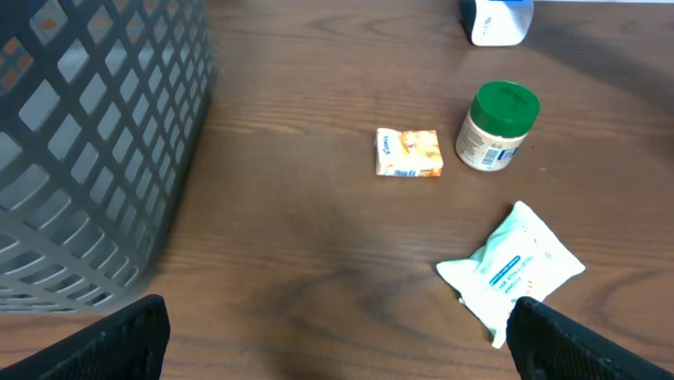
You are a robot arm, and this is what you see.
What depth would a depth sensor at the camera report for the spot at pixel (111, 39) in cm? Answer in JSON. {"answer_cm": 22.7}
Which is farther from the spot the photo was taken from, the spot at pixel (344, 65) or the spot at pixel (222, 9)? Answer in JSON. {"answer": "spot at pixel (222, 9)"}
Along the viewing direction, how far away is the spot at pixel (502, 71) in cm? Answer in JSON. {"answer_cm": 53.1}
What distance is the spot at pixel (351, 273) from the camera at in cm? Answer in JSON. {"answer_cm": 35.0}
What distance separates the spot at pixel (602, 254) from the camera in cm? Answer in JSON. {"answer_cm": 36.6}
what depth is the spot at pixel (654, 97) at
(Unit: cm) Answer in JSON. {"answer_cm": 50.6}
